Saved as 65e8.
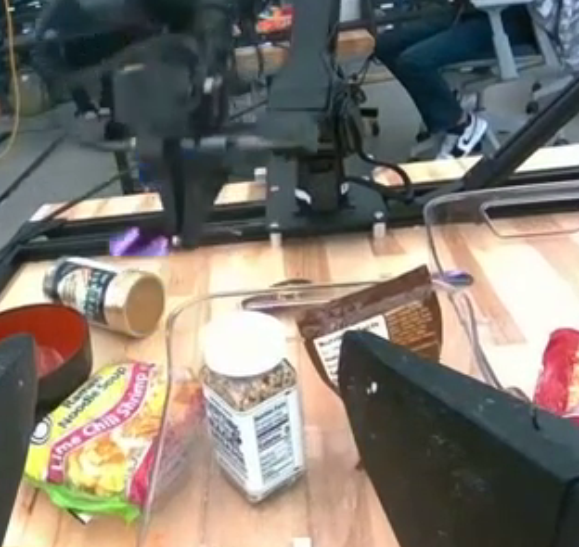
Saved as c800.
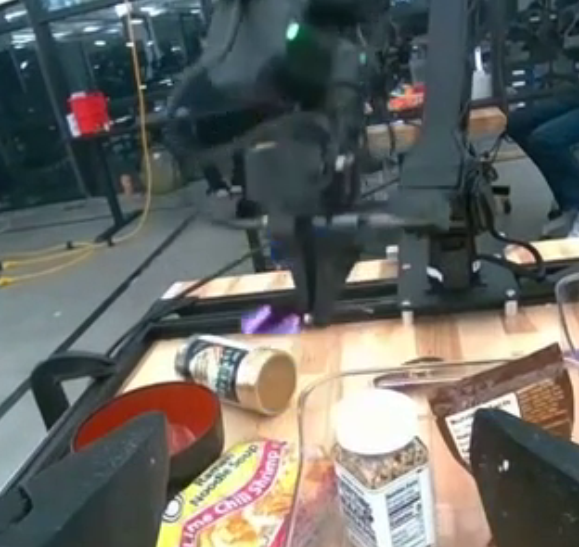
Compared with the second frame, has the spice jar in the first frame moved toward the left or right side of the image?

left

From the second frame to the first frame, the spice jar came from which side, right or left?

right

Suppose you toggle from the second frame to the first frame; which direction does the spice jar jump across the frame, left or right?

left

